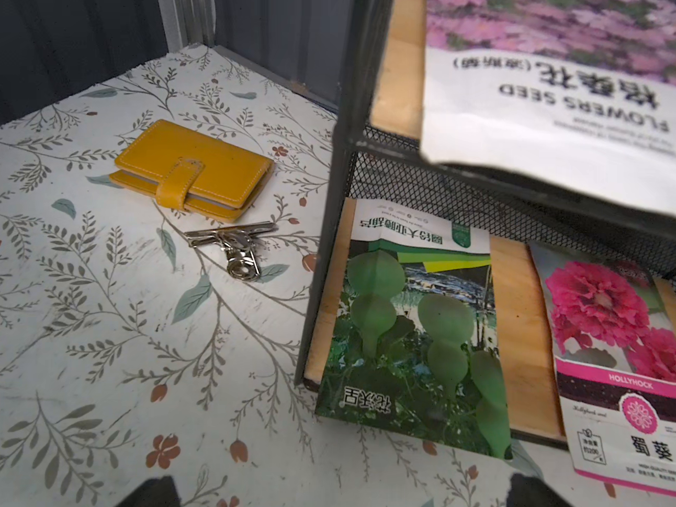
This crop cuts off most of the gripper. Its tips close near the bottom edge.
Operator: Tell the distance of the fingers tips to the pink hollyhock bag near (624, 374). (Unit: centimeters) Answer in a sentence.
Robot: The Euclidean distance from the gripper fingertips to the pink hollyhock bag near (624, 374) is 25.1 cm.
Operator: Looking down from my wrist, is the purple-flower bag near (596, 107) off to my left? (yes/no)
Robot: No.
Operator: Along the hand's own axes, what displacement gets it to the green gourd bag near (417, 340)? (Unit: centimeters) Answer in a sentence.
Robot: Using the gripper's own axes, the move from the fingertips to the green gourd bag near (417, 340) is 5.4 cm right, 4.4 cm down and 13.5 cm forward.
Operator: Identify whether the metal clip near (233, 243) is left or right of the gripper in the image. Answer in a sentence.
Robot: The metal clip near (233, 243) is positioned to the gripper's left.
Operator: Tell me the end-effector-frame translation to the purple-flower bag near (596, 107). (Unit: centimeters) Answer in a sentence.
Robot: In the end effector's own frame, reaching the purple-flower bag near (596, 107) takes a move of 6.5 cm right, 8.8 cm up and 3.6 cm forward.
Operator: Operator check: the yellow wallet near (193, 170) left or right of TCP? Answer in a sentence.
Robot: To grasp the yellow wallet near (193, 170), the jaws have to slide left.
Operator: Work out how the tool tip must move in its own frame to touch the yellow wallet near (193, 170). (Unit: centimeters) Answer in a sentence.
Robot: Using the gripper's own axes, the move from the fingertips to the yellow wallet near (193, 170) is 11.2 cm left, 4.5 cm up and 22.5 cm forward.
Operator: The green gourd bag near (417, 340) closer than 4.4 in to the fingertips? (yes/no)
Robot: No.
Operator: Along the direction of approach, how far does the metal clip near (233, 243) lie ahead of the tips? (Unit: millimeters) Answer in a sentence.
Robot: Along where the gripper points, the separation between its tips and the metal clip near (233, 243) is 190 mm.
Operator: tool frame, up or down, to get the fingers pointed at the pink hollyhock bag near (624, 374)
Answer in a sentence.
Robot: For pointing at the pink hollyhock bag near (624, 374), the required vertical shift in the end effector's frame is down.
